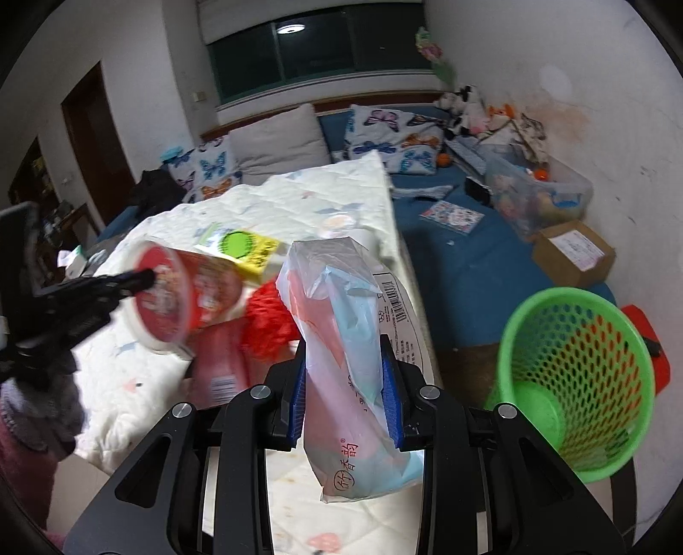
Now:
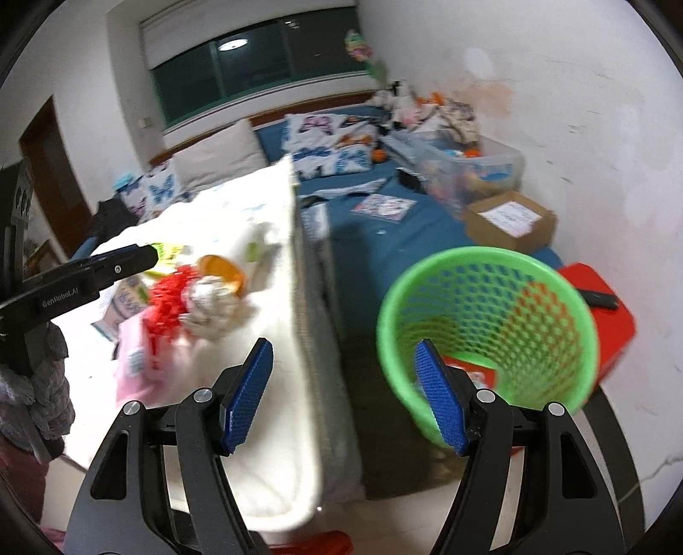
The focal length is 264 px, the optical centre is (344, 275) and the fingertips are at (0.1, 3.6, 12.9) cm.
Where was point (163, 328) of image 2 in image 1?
[266, 352]
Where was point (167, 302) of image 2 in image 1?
[275, 319]
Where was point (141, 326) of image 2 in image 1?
[231, 346]
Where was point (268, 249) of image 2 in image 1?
[383, 265]
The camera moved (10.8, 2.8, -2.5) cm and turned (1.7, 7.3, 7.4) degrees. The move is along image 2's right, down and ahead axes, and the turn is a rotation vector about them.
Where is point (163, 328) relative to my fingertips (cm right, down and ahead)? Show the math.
Match in image 1: (266, 352)
Lens distortion: too large to triangulate
Depth by eye ≈ 22.6 cm
Right of the camera ≈ -19.0 cm
Down from the camera ≈ 5.6 cm
Offset = (right, down, depth) - fingertips = (-19.0, 5.6, 22.6) - (0.1, 3.6, 12.9) = (-19.1, 2.0, 9.7) cm
Between the fingers? no
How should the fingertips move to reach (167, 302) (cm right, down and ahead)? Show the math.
Match in image 1: (275, 319)
Lens distortion: too large to triangulate
Depth by eye ≈ 23.0 cm
Right of the camera ≈ -18.5 cm
Down from the camera ≈ 2.8 cm
Offset = (right, down, depth) - fingertips = (-18.5, 2.8, 23.0) - (0.1, 3.6, 12.9) = (-18.6, -0.8, 10.1) cm
Between the fingers? no
